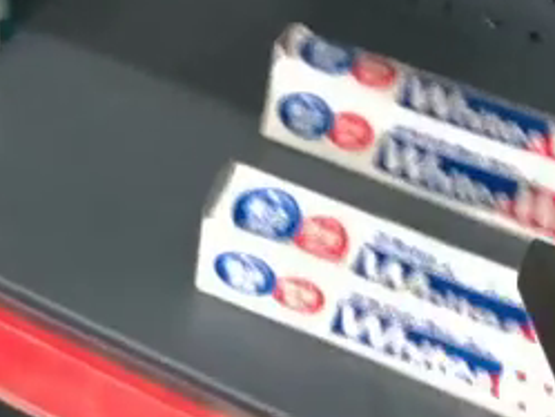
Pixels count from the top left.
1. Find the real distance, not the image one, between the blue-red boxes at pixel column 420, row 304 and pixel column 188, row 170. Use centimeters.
Approximately 13.7 centimeters.
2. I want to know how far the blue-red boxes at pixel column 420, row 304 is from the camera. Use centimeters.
Approximately 26.2 centimeters.
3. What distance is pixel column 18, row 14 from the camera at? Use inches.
Approximately 16.2 inches.
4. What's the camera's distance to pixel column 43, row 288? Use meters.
Approximately 0.286 meters.
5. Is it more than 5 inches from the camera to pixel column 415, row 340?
Yes.
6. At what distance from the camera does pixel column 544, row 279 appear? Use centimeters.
Approximately 12.3 centimeters.
